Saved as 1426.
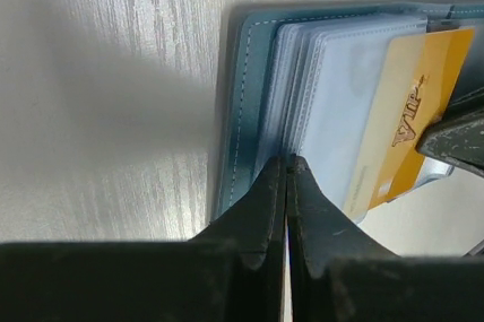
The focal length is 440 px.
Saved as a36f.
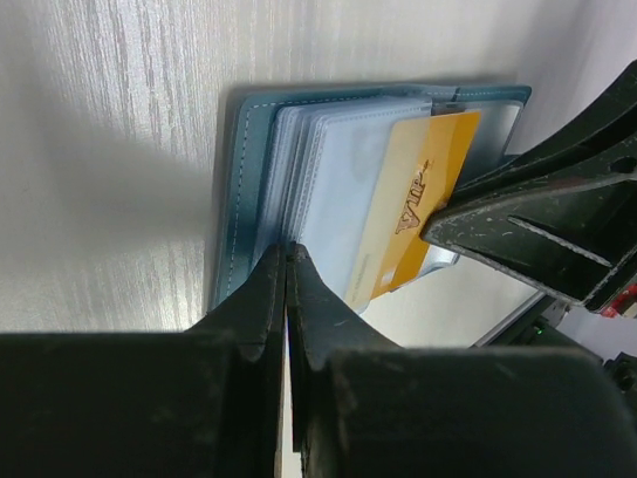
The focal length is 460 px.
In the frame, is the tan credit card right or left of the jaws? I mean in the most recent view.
Right.
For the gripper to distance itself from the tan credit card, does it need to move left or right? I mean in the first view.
Left.
